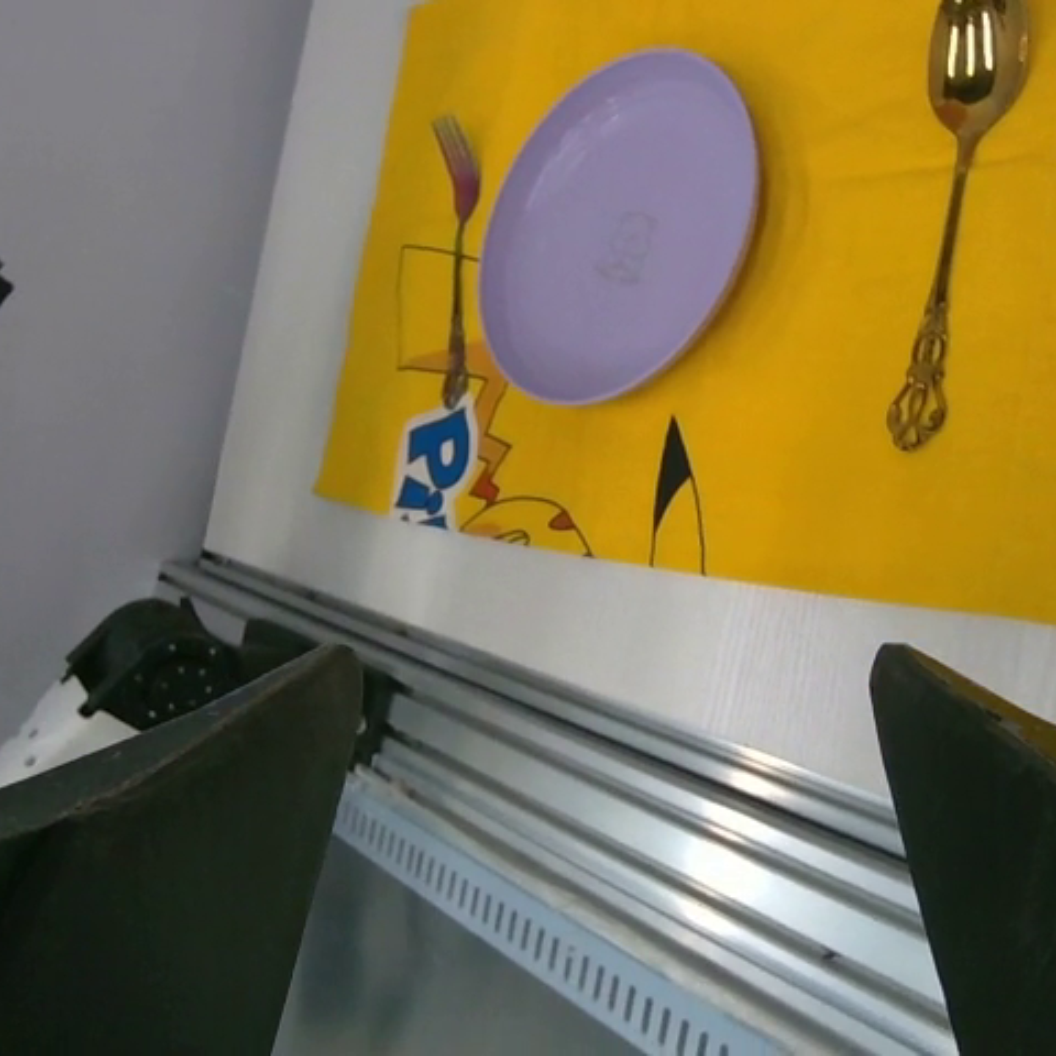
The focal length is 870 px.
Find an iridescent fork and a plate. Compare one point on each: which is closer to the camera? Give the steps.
Iridescent fork: pixel (463, 166), depth: about 59.3 cm
Plate: pixel (623, 214), depth: about 48.9 cm
Comparison: 48.9 < 59.3
Answer: plate
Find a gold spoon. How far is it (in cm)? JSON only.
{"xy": [980, 38], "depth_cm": 34.8}
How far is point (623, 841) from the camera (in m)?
0.439
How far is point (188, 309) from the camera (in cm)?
82.1
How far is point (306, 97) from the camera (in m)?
0.769
